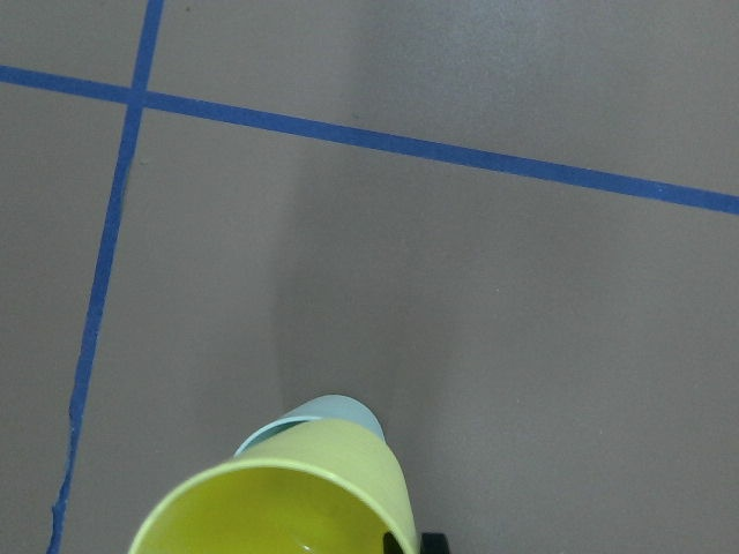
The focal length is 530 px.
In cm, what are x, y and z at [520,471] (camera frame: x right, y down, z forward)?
(8.7, 11.4, 30.9)

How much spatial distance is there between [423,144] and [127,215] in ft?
0.60

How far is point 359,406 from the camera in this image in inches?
11.93

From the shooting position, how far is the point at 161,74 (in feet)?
1.05

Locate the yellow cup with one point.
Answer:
[289,496]

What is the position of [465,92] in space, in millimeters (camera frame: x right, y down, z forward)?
(56, -106, 309)

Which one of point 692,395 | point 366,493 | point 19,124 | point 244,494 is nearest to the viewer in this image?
point 366,493

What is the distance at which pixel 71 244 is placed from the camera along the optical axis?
1.070 ft

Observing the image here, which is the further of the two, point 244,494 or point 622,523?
point 622,523

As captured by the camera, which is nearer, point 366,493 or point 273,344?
point 366,493

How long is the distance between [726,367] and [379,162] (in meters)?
0.23

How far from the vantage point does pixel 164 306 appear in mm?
323

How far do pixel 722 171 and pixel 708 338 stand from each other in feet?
0.31

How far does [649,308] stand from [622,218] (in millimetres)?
53

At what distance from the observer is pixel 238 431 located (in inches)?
12.64

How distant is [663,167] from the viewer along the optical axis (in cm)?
30.1

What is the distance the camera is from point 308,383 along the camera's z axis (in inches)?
12.48

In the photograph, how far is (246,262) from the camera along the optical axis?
1.046 feet
